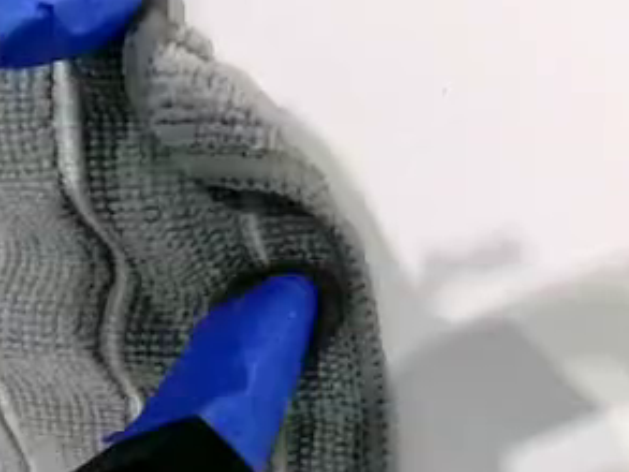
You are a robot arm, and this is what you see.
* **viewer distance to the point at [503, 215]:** 13 cm
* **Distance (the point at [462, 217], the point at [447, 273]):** 1 cm
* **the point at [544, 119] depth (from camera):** 12 cm
